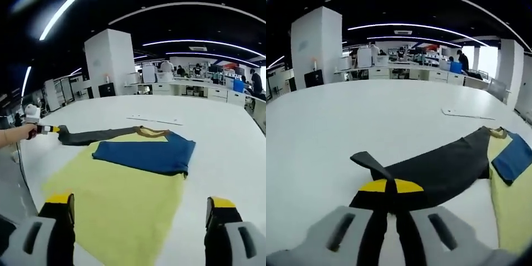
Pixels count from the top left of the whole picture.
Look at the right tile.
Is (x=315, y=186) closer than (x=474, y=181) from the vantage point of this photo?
Yes

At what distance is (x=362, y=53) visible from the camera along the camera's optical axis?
5.703ft

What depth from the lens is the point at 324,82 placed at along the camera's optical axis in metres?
1.84

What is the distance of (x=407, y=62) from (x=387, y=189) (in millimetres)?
5315

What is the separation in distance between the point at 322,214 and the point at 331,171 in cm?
9.5

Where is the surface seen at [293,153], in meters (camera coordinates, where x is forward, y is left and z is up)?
(0.217, 0.285, -0.058)

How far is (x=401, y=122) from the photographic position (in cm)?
35.6

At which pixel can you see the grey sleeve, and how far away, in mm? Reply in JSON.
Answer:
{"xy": [439, 169], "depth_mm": 213}

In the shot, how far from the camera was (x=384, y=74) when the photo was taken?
198.8cm

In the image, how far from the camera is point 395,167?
0.22 metres

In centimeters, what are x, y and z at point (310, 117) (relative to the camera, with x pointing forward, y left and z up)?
(37.2, 36.0, 6.1)

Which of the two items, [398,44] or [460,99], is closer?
[460,99]

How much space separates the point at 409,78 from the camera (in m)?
4.54

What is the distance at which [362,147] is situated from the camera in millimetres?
263

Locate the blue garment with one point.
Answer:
[512,158]

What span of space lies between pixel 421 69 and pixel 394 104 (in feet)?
6.47

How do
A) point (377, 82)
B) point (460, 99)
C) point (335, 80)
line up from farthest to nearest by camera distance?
point (335, 80) → point (377, 82) → point (460, 99)

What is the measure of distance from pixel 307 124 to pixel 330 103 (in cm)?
18.9

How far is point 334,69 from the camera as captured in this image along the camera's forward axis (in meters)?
2.05
